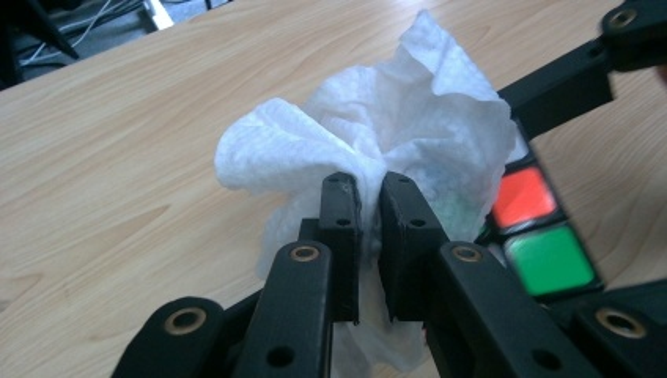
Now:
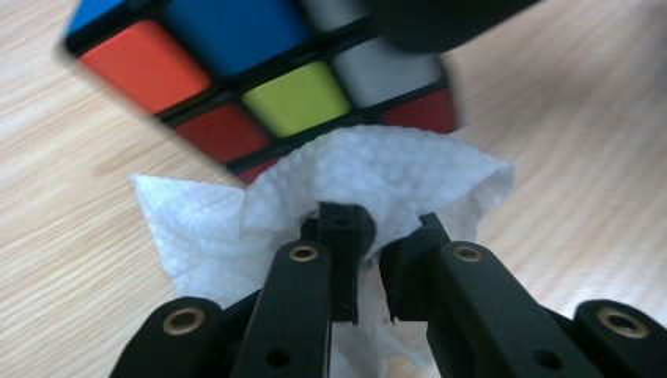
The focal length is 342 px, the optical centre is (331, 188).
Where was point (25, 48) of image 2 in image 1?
[189, 129]
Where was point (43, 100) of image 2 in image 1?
[208, 175]
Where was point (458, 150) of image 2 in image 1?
moved
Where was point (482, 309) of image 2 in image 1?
on the gripper
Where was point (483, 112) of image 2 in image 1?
[573, 211]
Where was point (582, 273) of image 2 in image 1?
out of view
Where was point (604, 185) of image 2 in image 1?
out of view
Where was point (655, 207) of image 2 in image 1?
out of view
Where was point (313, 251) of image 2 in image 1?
on the gripper
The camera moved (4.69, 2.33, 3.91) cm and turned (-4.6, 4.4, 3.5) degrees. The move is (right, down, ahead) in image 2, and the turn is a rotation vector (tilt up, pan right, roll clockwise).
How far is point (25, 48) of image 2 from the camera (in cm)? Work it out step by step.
Match in image 1: (189, 129)
Lens distortion: small
Without the rotation = (189, 129) rotated by (4.6, -4.4, -3.5) degrees = (150, 108)
Disparity in x = 150 − 25 = 125 px
Pixels from centre = 150 − 331 = -181 px
Depth = (focal length × move right − pixels from centre × move ahead) ÷ disparity = (342 × 4.69 − (-181) × 3.91) ÷ 125 = (1603.98 − (-707.71)) ÷ 125 = 2311.69 ÷ 125 = 18.5 cm
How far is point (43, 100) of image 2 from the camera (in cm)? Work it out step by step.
Match in image 1: (208, 175)
Lens distortion: small
Without the rotation = (208, 175) rotated by (4.6, -4.4, -3.5) degrees = (175, 155)
Disparity in x = 175 − 43 = 132 px
Pixels from centre = 175 − 331 = -156 px
Depth = (focal length × move right − pixels from centre × move ahead) ÷ disparity = (342 × 4.69 − (-156) × 3.91) ÷ 132 = (1603.98 − (-609.96)) ÷ 132 = 2213.94 ÷ 132 = 16.8 cm
